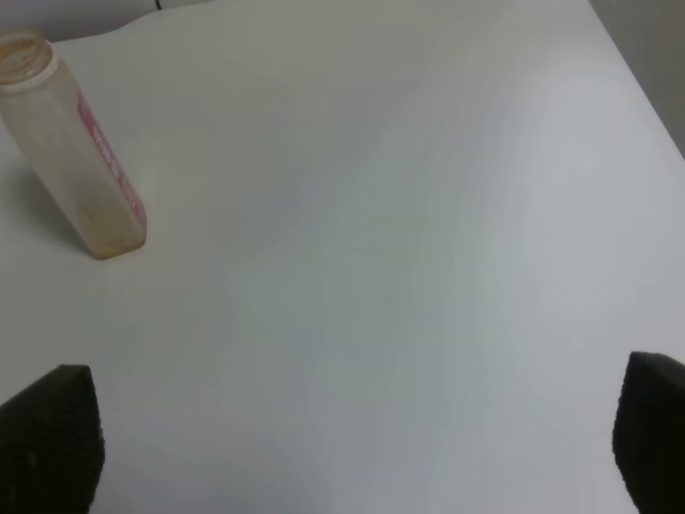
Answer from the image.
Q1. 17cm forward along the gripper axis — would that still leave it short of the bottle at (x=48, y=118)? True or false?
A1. true

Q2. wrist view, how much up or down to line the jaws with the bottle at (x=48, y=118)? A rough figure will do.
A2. 1cm up

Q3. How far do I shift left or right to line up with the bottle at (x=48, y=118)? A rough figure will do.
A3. 15cm to the left

